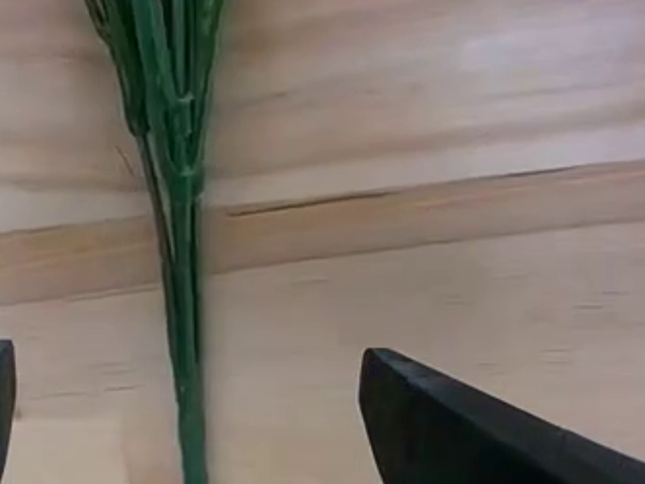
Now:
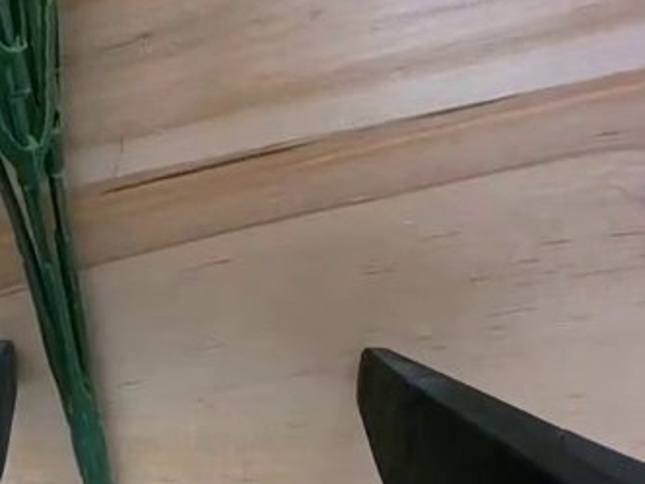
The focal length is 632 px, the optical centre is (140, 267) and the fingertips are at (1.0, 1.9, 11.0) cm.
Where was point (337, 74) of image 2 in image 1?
[430, 138]
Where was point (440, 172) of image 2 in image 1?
[513, 223]
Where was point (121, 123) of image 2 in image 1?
[251, 161]
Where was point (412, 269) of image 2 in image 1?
[486, 303]
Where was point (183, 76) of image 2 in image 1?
[305, 129]
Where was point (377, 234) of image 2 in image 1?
[457, 270]
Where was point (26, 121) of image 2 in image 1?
[184, 154]
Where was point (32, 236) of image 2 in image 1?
[172, 243]
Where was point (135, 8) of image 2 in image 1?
[272, 74]
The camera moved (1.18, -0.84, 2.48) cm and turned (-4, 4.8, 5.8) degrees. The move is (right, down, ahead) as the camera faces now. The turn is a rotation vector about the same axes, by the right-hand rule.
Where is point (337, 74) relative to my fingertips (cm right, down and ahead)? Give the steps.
In image 1: (430, 138)
Lens distortion: small, but the shift is too small to rely on once the turn is undone
Depth by eye ~ 9.4 cm
Right of the camera = (x - centre x) * depth / focal length = (337 - 140) * 9.4 / 632 = 2.9 cm
Down from the camera = (y - centre y) * depth / focal length = (74 - 267) * 9.4 / 632 = -2.9 cm
From the fingertips = (right, down, depth) - fingertips = (2.9, -2.9, 9.4) - (1.0, 1.9, 11.0) = (1.9, -4.8, -1.6) cm
Is that point where the fingertips would close? no
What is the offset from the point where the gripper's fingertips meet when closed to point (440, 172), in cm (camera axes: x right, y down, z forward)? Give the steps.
In image 1: (513, 223)
Lens distortion: small
With the camera's turn undone = (513, 223) rotated by (4, -4.8, -5.8) degrees = (440, 148)
Shift in y = 148 - 172 = -24 px
Pixels from centre = 148 - 267 = -119 px
Depth = (focal length * move down - pixels from centre * move ahead) / shift = (632 * (-0.84) - (-119) * 2.48) / (-24) = (-530.88 - (-295.12)) / (-24) = -235.76 / (-24) = 9.8 cm
Right of the camera = (x - centre x) * depth / focal length = (440 - 140) * 9.8 / 632 = 4.7 cm
Down from the camera = (y - centre y) * depth / focal length = (172 - 267) * 9.8 / 632 = -1.5 cm
From the fingertips = (right, down, depth) - fingertips = (4.7, -1.5, 9.8) - (1.0, 1.9, 11.0) = (3.7, -3.4, -1.2) cm
Is that point where the fingertips would close? no
